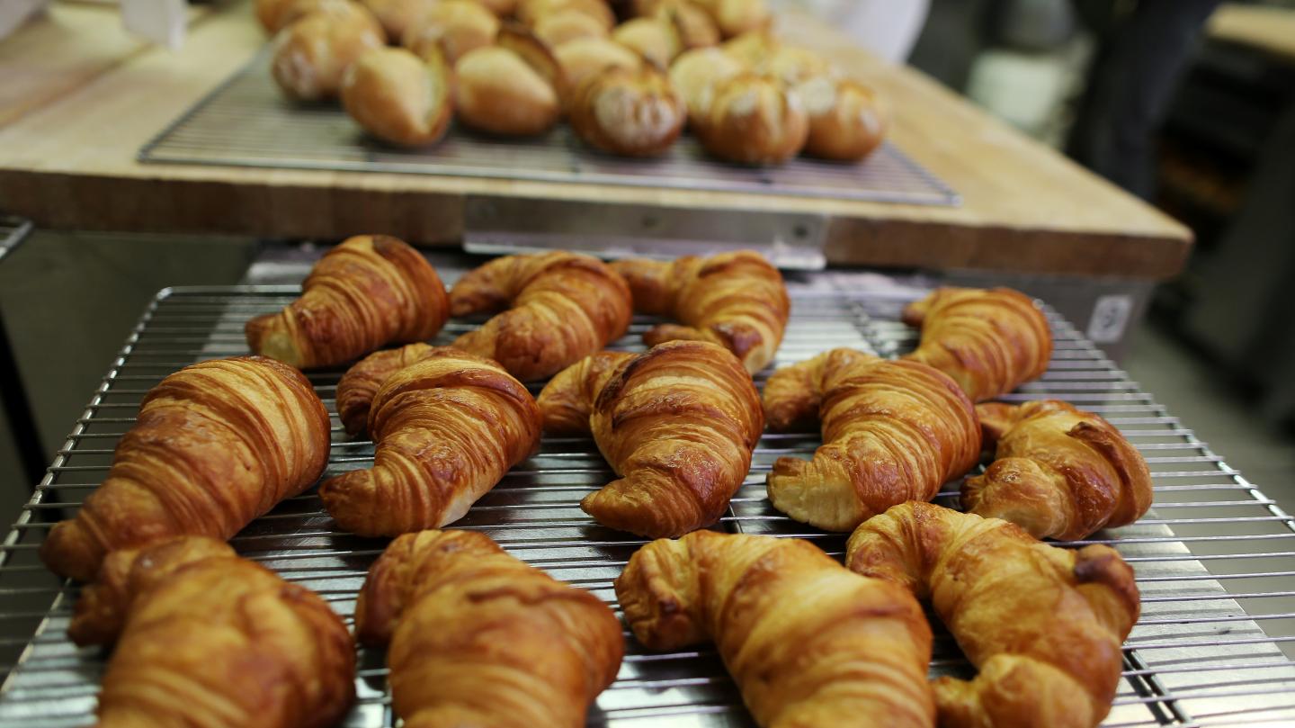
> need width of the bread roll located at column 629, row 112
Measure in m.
About 0.069 meters.
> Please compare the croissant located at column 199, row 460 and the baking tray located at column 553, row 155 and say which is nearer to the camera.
The croissant.
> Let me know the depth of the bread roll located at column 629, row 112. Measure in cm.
About 66.9 centimeters.
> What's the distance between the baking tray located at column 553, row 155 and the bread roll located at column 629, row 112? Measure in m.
About 0.053 meters.
